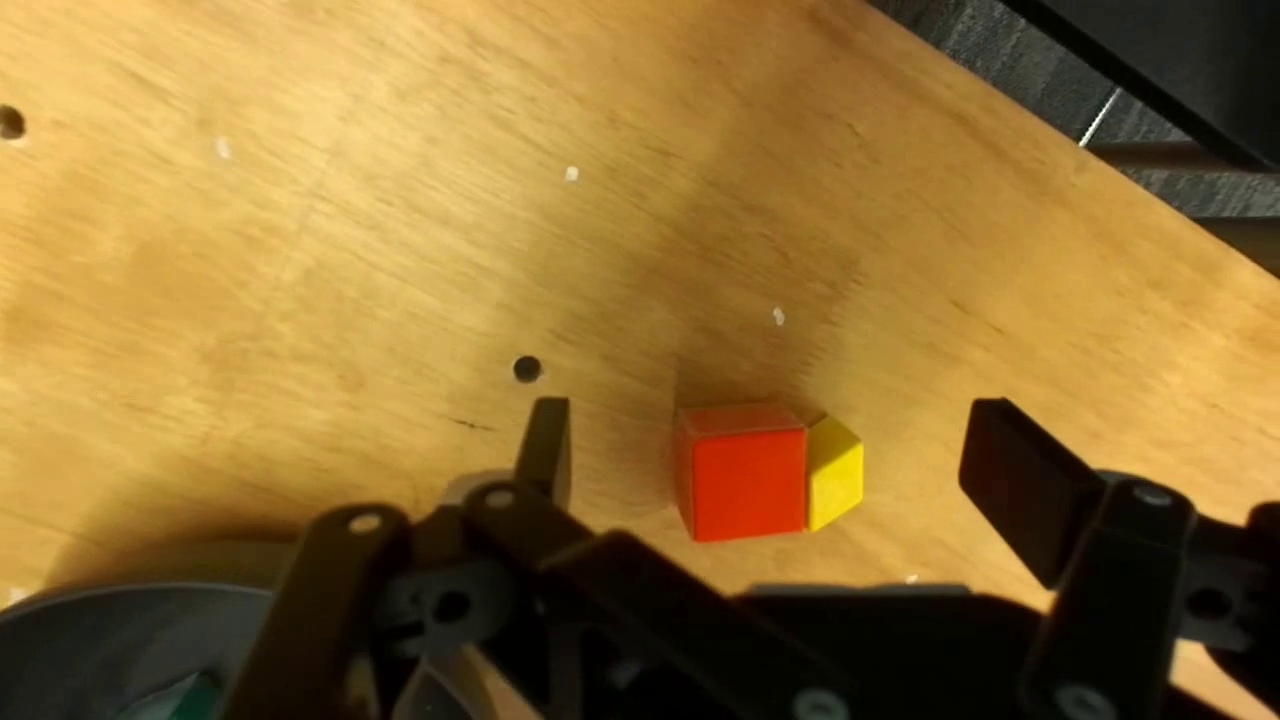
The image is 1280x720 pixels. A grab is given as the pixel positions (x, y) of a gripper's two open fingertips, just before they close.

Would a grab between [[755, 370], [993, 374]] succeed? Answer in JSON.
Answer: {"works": false, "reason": "slips"}

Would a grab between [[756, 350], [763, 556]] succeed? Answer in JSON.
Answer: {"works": true}

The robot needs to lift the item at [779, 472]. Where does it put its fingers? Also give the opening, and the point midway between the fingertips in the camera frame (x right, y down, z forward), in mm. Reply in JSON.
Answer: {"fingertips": [[633, 461], [876, 450]], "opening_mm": 86, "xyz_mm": [39, 32, 252]}

